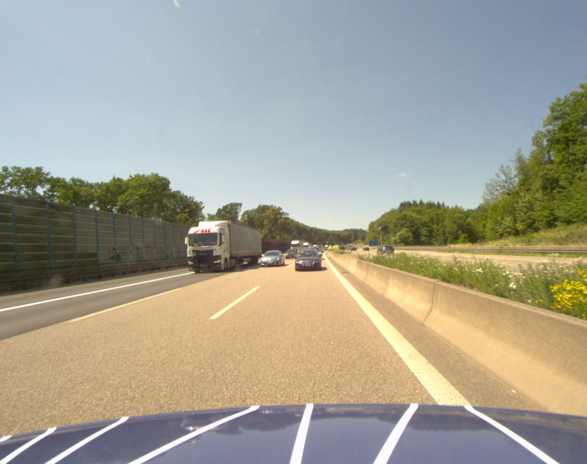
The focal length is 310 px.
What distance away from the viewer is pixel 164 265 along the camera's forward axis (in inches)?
1157

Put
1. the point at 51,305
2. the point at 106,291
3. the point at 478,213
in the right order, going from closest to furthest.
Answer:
1. the point at 51,305
2. the point at 106,291
3. the point at 478,213

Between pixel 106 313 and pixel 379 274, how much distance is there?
27.6ft

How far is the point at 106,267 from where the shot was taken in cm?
2187

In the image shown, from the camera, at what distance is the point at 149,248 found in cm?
2974

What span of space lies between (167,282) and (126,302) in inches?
277

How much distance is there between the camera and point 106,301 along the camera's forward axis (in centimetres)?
1156

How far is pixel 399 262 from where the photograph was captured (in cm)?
1047

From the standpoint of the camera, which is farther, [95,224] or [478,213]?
[478,213]

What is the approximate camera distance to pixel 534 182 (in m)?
47.3

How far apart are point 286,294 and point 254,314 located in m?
3.29

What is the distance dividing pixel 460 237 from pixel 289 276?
178 feet

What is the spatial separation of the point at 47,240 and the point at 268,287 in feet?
47.5

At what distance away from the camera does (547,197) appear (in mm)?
35969

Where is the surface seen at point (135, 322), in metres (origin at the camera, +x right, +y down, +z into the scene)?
(-3.89, 2.25, 7.74)

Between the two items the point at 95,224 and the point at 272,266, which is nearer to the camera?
the point at 95,224

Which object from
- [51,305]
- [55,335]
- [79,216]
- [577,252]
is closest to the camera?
[55,335]

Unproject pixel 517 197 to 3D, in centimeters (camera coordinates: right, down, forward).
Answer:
(3509, -519, 4652)

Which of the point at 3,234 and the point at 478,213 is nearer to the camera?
the point at 3,234

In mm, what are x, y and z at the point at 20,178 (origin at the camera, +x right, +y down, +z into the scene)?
(-43344, -8268, 52509)

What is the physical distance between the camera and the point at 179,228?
1431 inches

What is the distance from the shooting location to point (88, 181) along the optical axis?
222ft

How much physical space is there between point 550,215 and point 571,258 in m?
15.4
